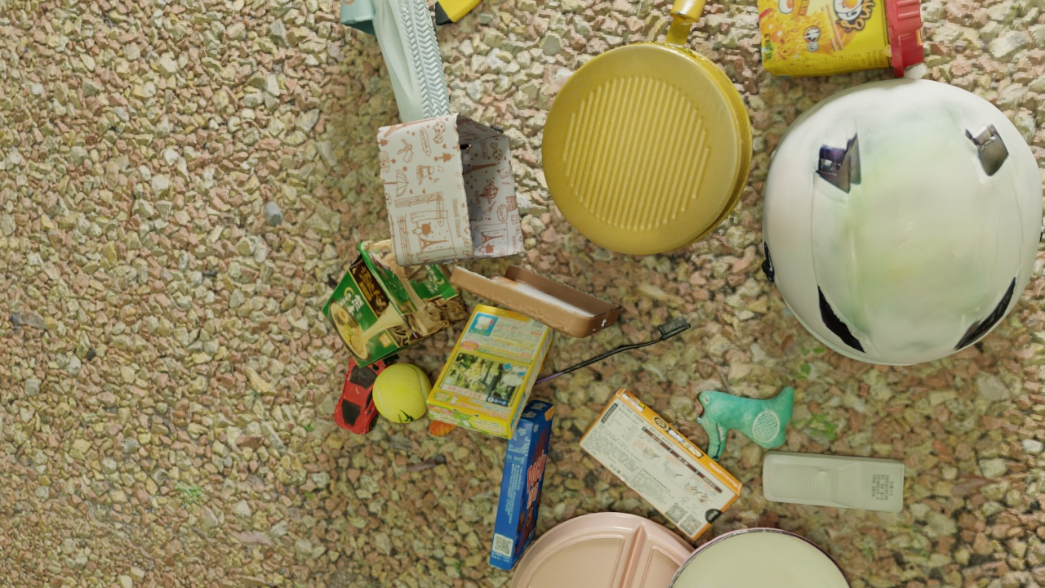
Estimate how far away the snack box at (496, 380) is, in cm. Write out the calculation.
Endpoints: (515, 312), (465, 428)
Actual size ≈ 12.8 cm
Apparent size = √((515 - 465)² + (428 - 312)²) = 126 px
Focal length ≈ 750 px
Distance from the camera = focal length × actual size / apparent size = 750 × 12.8 / 126 = 76.2 cm
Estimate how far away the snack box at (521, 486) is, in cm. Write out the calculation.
Endpoints: (535, 400), (507, 570)
Actual size ≈ 18.0 cm
Apparent size = √((535 - 507)² + (570 - 400)²) = 172 px
Distance from the camera = focal length × actual size / apparent size = 750 × 18.0 / 172 = 78.5 cm
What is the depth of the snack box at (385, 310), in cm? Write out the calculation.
Endpoints: (329, 322), (442, 266)
Actual size ≈ 13.4 cm
Apparent size = √((442 - 329)² + (322 - 266)²) = 126 px
Distance from the camera = focal length × actual size / apparent size = 750 × 13.4 / 126 = 79.8 cm
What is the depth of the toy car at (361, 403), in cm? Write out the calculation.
Endpoints: (377, 361), (356, 434)
Actual size ≈ 8.7 cm
Apparent size = √((377 - 356)² + (434 - 361)²) = 76 px
Distance from the camera = focal length × actual size / apparent size = 750 × 8.7 / 76 = 85.9 cm
